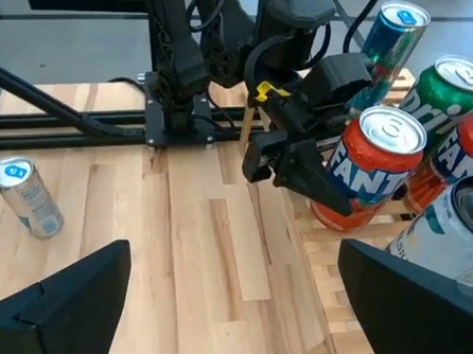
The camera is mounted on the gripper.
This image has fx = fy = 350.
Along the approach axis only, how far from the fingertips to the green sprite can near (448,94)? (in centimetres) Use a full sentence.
Only counting the approach direction, the green sprite can near (448,94) is forward of the fingertip plane by 23.8cm.
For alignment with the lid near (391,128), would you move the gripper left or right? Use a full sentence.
To bring the tool in line with the lid near (391,128), nudge it right.
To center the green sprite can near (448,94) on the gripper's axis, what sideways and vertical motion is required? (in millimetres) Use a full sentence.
To line the gripper up with the green sprite can near (448,94) in its own frame, it should move 217mm right and 30mm up.
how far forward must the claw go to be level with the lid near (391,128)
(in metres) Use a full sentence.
Along the gripper's pointing direction, the lid near (391,128) lies ahead of the fingertips by 0.181m.
